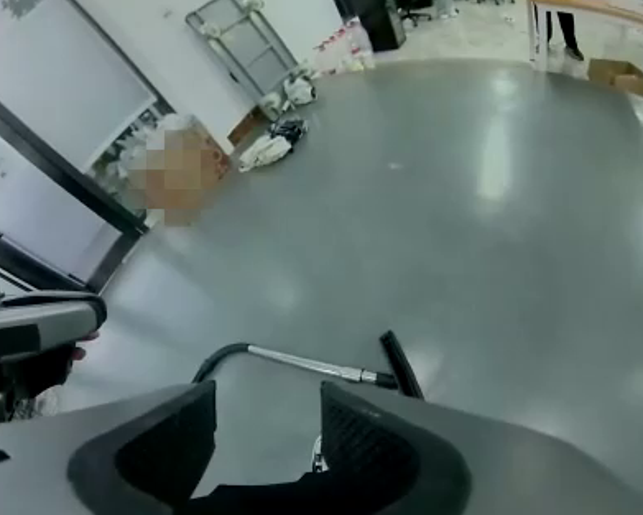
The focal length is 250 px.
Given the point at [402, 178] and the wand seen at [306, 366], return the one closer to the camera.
wand seen at [306, 366]

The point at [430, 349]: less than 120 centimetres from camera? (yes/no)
yes

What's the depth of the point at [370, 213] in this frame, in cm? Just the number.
106

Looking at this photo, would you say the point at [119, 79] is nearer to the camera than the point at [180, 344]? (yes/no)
no

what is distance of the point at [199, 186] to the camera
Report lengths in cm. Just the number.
164

